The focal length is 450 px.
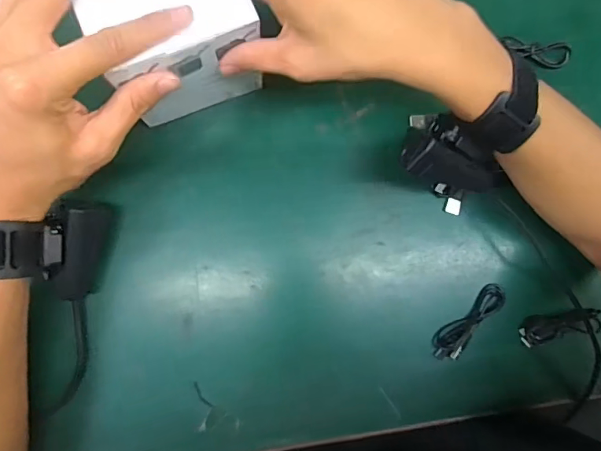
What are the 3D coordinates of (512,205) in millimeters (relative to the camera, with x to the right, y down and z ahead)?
(180, -17, 370)

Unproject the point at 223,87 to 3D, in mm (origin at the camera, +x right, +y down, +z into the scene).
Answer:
(-61, -112, 379)

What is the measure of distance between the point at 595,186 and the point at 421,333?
179mm

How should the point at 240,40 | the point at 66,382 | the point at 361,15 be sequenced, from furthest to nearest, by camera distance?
the point at 66,382
the point at 240,40
the point at 361,15

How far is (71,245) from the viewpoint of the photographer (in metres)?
0.337

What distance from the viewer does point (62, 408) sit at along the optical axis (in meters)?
0.357

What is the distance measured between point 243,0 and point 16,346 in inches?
10.68

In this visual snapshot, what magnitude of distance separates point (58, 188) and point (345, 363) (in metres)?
0.251

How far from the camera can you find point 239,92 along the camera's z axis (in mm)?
384

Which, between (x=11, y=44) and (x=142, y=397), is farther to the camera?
(x=142, y=397)

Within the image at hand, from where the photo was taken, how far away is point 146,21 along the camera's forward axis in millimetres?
266

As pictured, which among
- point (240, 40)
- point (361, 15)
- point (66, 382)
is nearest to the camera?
point (361, 15)

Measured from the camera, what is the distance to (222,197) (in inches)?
15.23

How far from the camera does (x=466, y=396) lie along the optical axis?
0.377m

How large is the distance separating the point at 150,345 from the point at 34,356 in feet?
0.255

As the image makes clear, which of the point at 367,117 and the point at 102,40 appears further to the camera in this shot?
the point at 367,117

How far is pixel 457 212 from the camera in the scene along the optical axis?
39.1cm

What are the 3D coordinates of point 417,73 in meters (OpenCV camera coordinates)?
(0.069, -0.089, 0.264)

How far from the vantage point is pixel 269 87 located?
393mm

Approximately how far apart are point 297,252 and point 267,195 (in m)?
0.055

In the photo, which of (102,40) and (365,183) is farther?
(365,183)

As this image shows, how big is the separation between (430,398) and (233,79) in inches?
12.32

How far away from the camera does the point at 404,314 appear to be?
1.268ft
